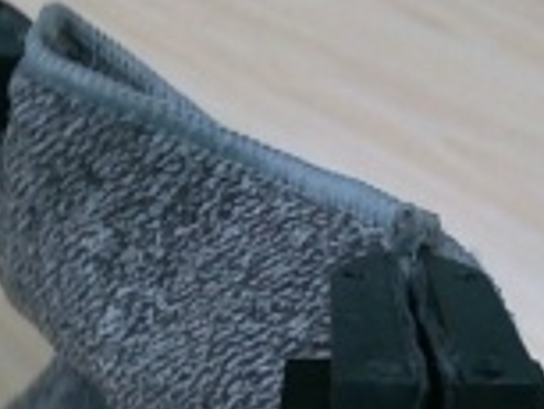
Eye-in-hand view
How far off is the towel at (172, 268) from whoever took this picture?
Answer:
The towel at (172, 268) sits about 13.4 cm away.
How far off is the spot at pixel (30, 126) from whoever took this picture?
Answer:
The spot at pixel (30, 126) sits about 15.5 cm away.
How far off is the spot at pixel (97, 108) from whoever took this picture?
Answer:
The spot at pixel (97, 108) sits about 14.1 cm away.
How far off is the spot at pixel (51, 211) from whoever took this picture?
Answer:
The spot at pixel (51, 211) sits about 15.3 cm away.
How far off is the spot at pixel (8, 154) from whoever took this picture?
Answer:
The spot at pixel (8, 154) sits about 16.2 cm away.
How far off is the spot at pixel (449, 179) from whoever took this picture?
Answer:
The spot at pixel (449, 179) sits about 28.0 cm away.
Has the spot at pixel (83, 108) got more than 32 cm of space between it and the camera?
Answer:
no
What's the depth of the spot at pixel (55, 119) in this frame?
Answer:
Estimated at 14.8 cm.
